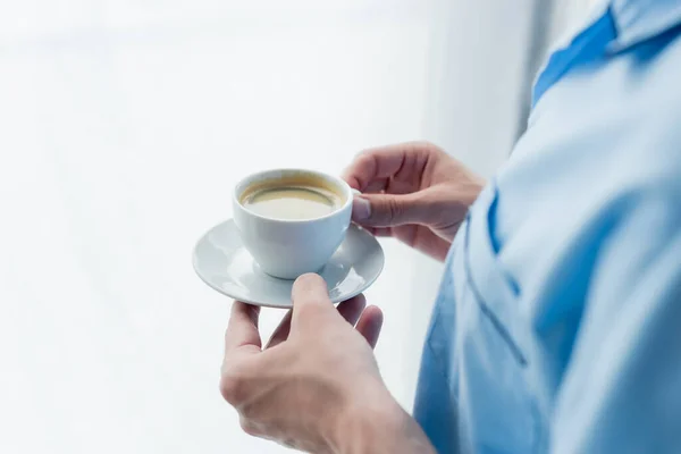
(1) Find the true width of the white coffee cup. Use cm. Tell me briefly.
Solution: Best guess: 7.9 cm.
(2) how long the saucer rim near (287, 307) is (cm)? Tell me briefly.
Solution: 13.6 cm, roughly.
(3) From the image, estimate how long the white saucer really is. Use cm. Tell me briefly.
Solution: It measures roughly 14.1 cm.
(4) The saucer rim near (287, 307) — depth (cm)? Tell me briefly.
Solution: 69.3 cm, roughly.
